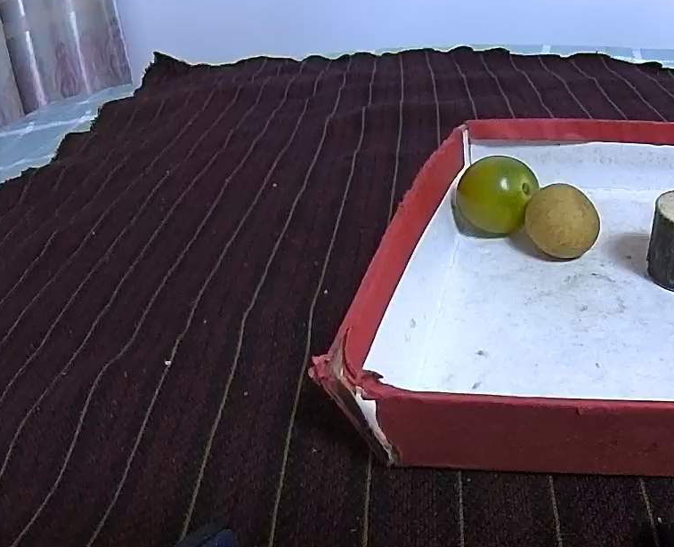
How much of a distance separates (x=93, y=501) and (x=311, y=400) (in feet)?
0.244

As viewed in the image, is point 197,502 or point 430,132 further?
point 430,132

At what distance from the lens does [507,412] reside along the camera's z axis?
0.470 feet

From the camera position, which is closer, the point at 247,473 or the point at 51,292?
the point at 247,473

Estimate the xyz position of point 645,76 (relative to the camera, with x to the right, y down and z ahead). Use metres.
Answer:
(0.236, -0.165, 0.475)

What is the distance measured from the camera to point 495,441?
152mm

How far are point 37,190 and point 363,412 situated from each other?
0.381 m

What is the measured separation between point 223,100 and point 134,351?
0.365 meters

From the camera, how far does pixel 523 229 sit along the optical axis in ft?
0.898

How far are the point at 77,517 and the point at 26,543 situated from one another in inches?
0.72

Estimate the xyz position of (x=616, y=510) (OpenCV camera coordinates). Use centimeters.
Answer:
(6.8, 5.7, 14.5)

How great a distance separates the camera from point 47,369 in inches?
9.72

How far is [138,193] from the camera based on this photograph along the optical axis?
40.2 centimetres

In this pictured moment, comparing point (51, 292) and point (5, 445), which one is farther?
point (51, 292)

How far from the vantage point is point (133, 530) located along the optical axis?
6.62 inches

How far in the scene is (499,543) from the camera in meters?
0.144

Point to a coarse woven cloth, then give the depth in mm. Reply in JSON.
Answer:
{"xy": [104, 311], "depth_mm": 279}

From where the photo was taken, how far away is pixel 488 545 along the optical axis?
0.476 feet
